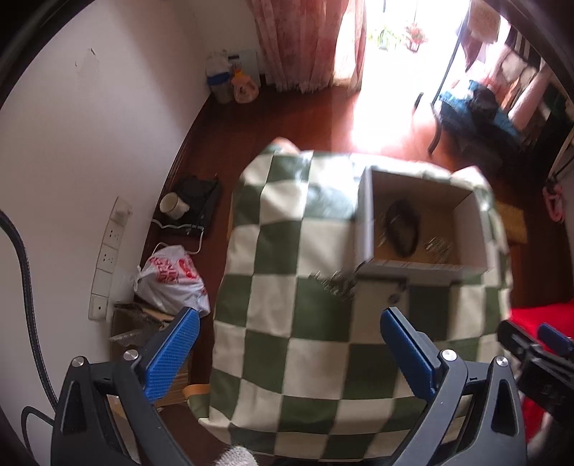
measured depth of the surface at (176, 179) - 92.3 cm
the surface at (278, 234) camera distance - 31.5 cm
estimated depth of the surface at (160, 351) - 6.9 cm
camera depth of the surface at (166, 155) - 83.9 cm
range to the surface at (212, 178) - 93.5 cm
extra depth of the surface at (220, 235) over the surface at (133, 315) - 26.1 cm
